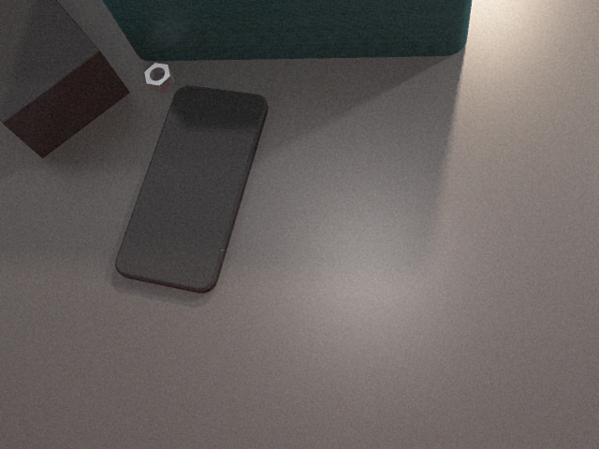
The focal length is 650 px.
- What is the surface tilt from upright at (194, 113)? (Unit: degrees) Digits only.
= 90
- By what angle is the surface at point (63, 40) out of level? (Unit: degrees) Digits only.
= 0
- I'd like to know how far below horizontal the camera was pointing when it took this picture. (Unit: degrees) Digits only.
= 67
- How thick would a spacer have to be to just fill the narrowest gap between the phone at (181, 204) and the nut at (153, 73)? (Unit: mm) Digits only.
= 11
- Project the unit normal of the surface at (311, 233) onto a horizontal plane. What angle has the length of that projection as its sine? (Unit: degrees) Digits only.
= 0
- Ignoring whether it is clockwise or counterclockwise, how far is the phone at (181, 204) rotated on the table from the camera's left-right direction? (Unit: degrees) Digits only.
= 76
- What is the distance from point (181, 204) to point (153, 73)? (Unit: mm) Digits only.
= 119
